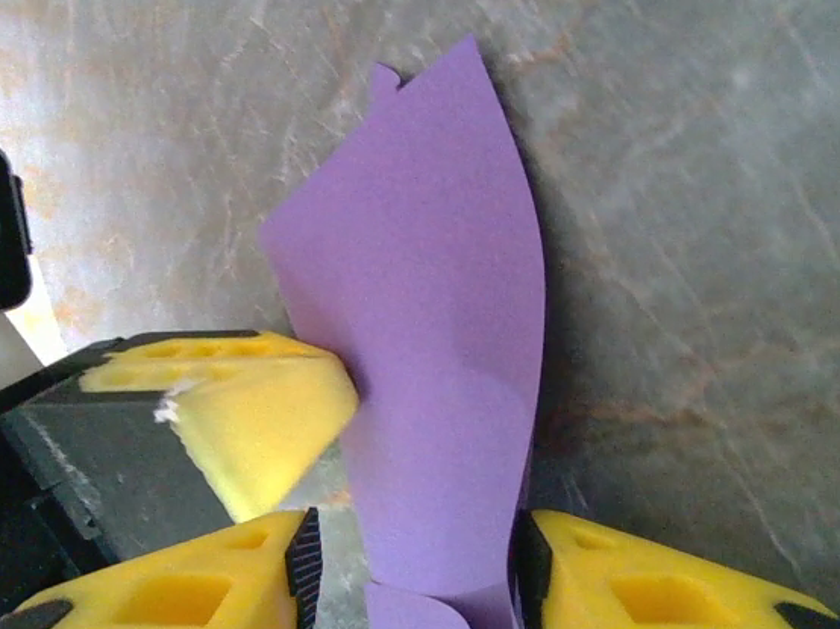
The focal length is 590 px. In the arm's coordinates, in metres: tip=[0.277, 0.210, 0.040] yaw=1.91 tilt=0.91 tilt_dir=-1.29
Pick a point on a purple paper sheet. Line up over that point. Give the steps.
Purple paper sheet: pixel (404, 252)
Spot straight below the gripper: (523, 479)
Gap right in the picture ≈ -0.033 m
Gap up in the picture ≈ 0.036 m
Picture right, in the arm's axes = (cos(yaw), sin(yaw)) = (cos(1.91), sin(1.91)) = (-0.333, 0.943)
Picture up, in the arm's axes = (-sin(yaw), cos(yaw)) = (-0.943, -0.333)
Move = gap right · picture right + gap up · picture up = -0.033 · (-0.333, 0.943) + 0.036 · (-0.943, -0.333) = (-0.023, -0.043) m
Goal = tip + move = (0.277, 0.210) + (-0.023, -0.043) = (0.254, 0.167) m
Length of the move = √((-0.023)² + (-0.043)²) = 0.049 m
Already lined up (within 0.02 m)? 0.049 ≥ 0.02, so no
